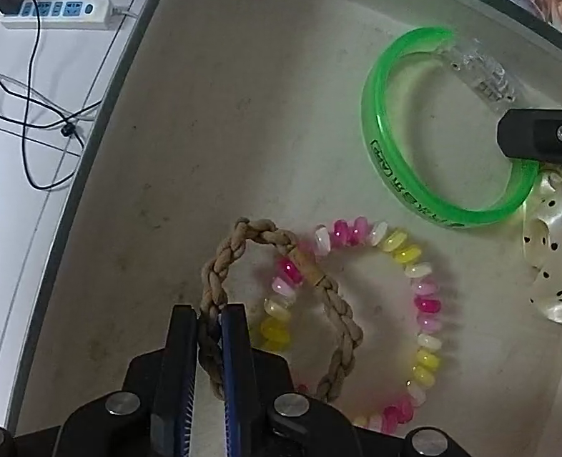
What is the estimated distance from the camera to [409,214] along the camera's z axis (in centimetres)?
15.3

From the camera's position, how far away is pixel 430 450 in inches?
2.68

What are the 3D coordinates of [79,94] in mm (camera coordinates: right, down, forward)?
(-344, -232, 681)

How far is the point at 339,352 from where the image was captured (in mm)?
136

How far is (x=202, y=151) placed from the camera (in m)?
0.14

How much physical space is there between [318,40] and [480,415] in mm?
158

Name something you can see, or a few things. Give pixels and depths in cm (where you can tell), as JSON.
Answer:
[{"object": "power strip", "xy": [57, 11], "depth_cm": 65.9}, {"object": "brown braided bracelet", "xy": [339, 303]}, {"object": "green bangle", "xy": [379, 146]}, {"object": "shallow beige tray", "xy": [279, 38], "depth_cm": 15.1}]

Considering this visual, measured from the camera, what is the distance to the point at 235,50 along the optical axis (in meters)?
0.15

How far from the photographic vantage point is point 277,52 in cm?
15.0

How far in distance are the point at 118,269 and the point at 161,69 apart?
0.224ft

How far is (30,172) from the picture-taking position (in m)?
0.66

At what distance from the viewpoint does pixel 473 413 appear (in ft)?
0.50

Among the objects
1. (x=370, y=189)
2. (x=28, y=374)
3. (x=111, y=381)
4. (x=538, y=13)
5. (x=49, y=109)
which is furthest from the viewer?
(x=49, y=109)

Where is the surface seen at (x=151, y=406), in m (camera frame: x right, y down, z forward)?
(-0.024, 0.035, 0.077)

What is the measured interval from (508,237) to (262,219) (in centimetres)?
10.1

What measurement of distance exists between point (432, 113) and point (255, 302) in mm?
97

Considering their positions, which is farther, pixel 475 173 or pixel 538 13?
pixel 538 13

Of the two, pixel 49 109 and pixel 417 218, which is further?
pixel 49 109
